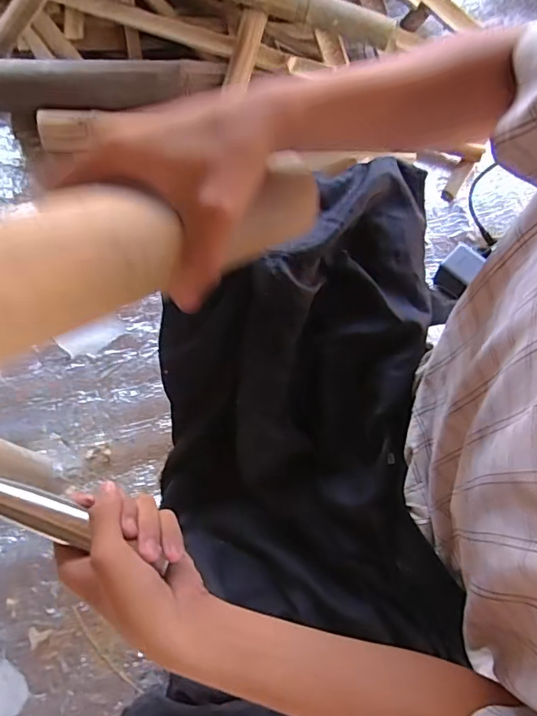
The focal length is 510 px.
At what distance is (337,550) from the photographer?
21.05 inches

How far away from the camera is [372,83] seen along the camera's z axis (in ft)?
1.196

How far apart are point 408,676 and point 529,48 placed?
0.466m

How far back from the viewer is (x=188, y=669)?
1.111 ft

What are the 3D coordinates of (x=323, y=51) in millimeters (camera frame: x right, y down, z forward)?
(82, -435, 774)

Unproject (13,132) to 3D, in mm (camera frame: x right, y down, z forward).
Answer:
(-413, -360, 888)

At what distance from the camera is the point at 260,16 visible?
761 millimetres

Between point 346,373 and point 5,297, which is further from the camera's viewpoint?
point 346,373

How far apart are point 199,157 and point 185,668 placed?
12.95 inches

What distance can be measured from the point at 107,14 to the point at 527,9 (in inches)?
27.02

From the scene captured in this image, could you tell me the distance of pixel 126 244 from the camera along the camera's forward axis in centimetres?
27.9

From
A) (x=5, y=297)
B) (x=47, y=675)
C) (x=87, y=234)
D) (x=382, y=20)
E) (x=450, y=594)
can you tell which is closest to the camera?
(x=5, y=297)

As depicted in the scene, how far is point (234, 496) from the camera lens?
2.012ft

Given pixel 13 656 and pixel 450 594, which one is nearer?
pixel 450 594

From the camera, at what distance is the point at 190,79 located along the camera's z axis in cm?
79.4

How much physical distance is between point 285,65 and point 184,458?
580mm

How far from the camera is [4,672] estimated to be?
66.1 centimetres

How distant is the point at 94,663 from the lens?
2.199ft

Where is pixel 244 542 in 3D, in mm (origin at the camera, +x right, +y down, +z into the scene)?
(-28, 229, 611)

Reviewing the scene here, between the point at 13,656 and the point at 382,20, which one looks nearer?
the point at 13,656

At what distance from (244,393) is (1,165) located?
23.83 inches

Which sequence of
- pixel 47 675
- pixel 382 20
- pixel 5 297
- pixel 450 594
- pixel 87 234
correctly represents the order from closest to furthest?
pixel 5 297, pixel 87 234, pixel 450 594, pixel 47 675, pixel 382 20

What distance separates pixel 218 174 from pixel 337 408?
1.076 ft
